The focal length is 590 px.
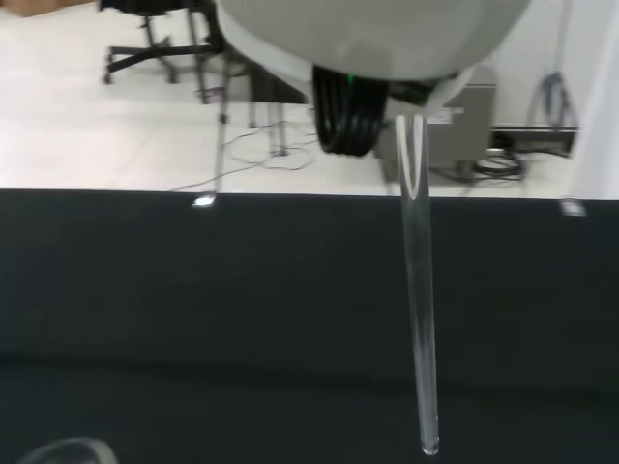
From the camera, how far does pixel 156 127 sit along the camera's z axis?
2777 mm

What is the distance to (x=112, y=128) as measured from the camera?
2.781 m

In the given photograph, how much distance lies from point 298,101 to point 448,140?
100.6 cm

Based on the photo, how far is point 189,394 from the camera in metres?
0.549

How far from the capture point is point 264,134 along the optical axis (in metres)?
2.711

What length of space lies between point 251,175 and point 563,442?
6.560 feet

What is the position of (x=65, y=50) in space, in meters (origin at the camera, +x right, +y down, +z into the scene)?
(-1.575, -1.166, 3.806)

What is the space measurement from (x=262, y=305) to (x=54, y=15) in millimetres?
4670

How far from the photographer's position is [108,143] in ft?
8.671

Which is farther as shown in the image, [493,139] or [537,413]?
[493,139]

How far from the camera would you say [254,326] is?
0.622m

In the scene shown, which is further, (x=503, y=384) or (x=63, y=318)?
(x=63, y=318)

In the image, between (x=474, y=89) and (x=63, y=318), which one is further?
(x=474, y=89)

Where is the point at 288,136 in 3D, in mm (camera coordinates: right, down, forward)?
(-107, -440, 2690)

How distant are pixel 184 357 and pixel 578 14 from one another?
7.175 ft

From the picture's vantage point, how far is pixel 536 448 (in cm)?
49.0

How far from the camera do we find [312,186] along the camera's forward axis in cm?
230.6
